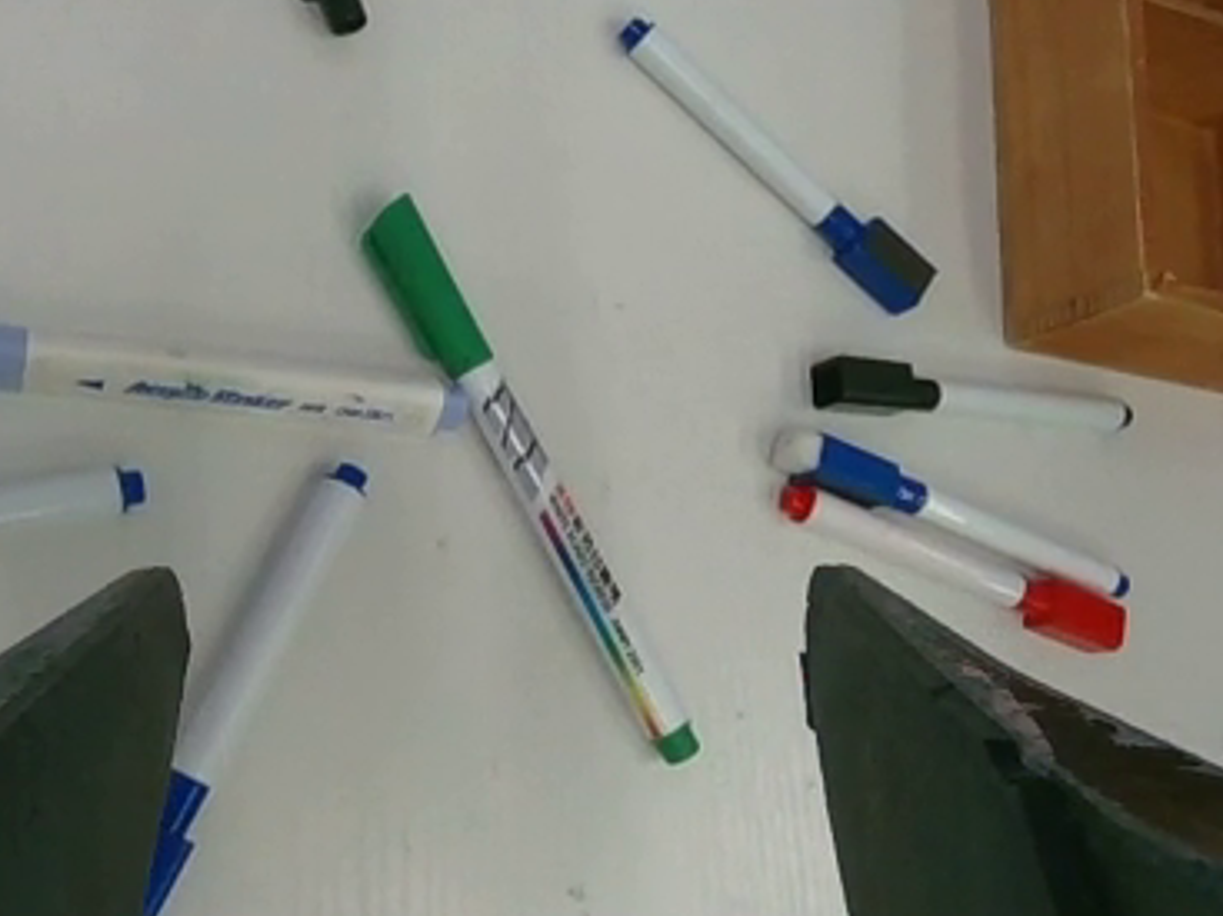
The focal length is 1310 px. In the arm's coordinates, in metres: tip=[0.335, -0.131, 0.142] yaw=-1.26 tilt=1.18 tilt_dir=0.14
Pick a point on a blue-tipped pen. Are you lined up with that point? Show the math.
Blue-tipped pen: at (258, 651)
Spot straight below the gripper: (264, 681)
Gap right in the image ≈ -0.001 m
Gap up in the image ≈ 0.006 m
Image right, in the arm's axes = (cos(yaw), sin(yaw)) = (cos(-1.26), sin(-1.26)) = (0.306, -0.952)
Image up, in the arm's axes = (-sin(yaw), cos(yaw)) = (0.952, 0.306)
Move = gap right · image right + gap up · image up = -0.001 · (0.306, -0.952) + 0.006 · (0.952, 0.306) = (0.005, 0.003) m
Goal = tip + move = (0.335, -0.131) + (0.005, 0.003) = (0.340, -0.128) m
Distance to move = √(0.005² + 0.003²) = 0.006 m
Lined up (within 0.02 m)? 0.006 < 0.02, so yes
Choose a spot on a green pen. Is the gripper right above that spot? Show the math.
Green pen: at (524, 484)
Spot straight below the gripper: (264, 681)
Gap right in the image ≈ 0.055 m
Gap up in the image ≈ 0.044 m
Image right, in the arm's axes = (cos(yaw), sin(yaw)) = (cos(-1.26), sin(-1.26)) = (0.306, -0.952)
Image up, in the arm's axes = (-sin(yaw), cos(yaw)) = (0.952, 0.306)
Move = gap right · image right + gap up · image up = 0.055 · (0.306, -0.952) + 0.044 · (0.952, 0.306) = (0.059, -0.039) m
Goal = tip + move = (0.335, -0.131) + (0.059, -0.039) = (0.394, -0.170) m
Distance to move = √(0.059² + (-0.039)²) = 0.071 m
Lined up (within 0.02 m)? 0.071 ≥ 0.02, so no
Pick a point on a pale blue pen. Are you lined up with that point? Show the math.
Pale blue pen: at (141, 374)
Spot straight below the gripper: (264, 681)
Gap right in the image ≈ -0.028 m
Gap up in the image ≈ 0.059 m
Image right, in the arm's axes = (cos(yaw), sin(yaw)) = (cos(-1.26), sin(-1.26)) = (0.306, -0.952)
Image up, in the arm's axes = (-sin(yaw), cos(yaw)) = (0.952, 0.306)
Move = gap right · image right + gap up · image up = -0.028 · (0.306, -0.952) + 0.059 · (0.952, 0.306) = (0.048, 0.045) m
Goal = tip + move = (0.335, -0.131) + (0.048, 0.045) = (0.383, -0.086) m
Distance to move = √(0.048² + 0.045²) = 0.066 m
Lined up (within 0.02 m)? 0.066 ≥ 0.02, so no
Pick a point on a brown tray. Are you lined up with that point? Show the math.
Brown tray: at (1058, 34)
Spot straight below the gripper: (264, 681)
Gap right in the image ≈ 0.210 m
Gap up in the image ≈ 0.179 m
Image right, in the arm's axes = (cos(yaw), sin(yaw)) = (cos(-1.26), sin(-1.26)) = (0.306, -0.952)
Image up, in the arm's axes = (-sin(yaw), cos(yaw)) = (0.952, 0.306)
Move = gap right · image right + gap up · image up = 0.210 · (0.306, -0.952) + 0.179 · (0.952, 0.306) = (0.235, -0.145) m
Goal = tip + move = (0.335, -0.131) + (0.235, -0.145) = (0.570, -0.276) m
Distance to move = √(0.235² + (-0.145)²) = 0.276 m
Lined up (within 0.02 m)? 0.276 ≥ 0.02, so no
